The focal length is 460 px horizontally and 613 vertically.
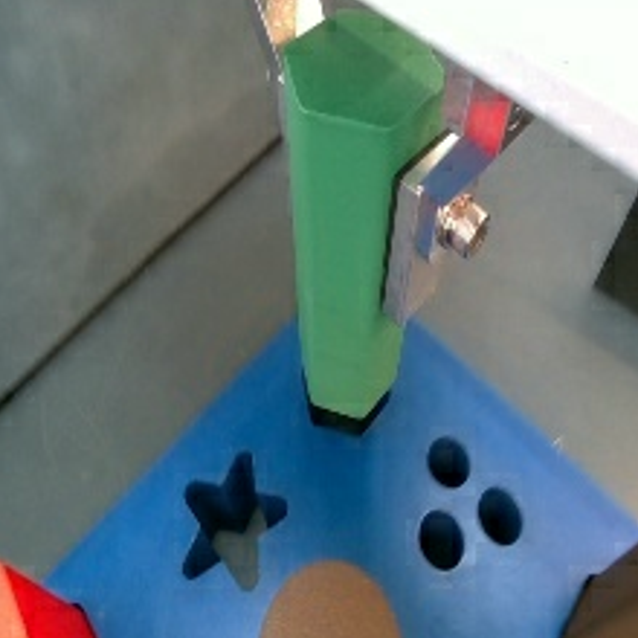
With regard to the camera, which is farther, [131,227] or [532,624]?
[131,227]

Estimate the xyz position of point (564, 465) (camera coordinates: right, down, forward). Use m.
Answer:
(0.107, 0.048, 0.193)

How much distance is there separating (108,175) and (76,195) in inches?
0.92

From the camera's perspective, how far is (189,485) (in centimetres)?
20.0

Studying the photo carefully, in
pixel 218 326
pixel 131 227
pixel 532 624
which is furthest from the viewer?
pixel 131 227

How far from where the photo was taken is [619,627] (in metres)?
0.13

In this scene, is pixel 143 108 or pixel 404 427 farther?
pixel 143 108

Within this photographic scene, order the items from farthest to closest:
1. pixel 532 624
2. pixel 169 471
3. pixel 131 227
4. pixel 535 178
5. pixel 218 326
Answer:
pixel 535 178 > pixel 131 227 > pixel 218 326 > pixel 169 471 > pixel 532 624

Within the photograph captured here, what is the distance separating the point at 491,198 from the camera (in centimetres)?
34.5

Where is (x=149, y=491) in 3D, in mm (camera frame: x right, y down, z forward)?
(-75, 57, 200)

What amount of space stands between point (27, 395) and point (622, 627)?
0.32m

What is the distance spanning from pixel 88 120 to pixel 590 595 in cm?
34.2

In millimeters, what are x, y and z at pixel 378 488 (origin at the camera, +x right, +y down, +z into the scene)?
(26, 55, 193)

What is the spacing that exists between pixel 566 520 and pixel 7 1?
14.77 inches

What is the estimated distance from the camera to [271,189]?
0.36 meters

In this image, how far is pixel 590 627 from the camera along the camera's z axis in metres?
0.14

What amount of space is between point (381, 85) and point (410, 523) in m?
0.13

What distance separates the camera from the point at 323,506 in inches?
7.53

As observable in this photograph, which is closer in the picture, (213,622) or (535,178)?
(213,622)

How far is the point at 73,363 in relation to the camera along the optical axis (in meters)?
0.30

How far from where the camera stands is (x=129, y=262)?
0.32m

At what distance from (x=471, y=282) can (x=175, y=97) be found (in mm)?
236

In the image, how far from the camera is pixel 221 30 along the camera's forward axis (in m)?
0.36
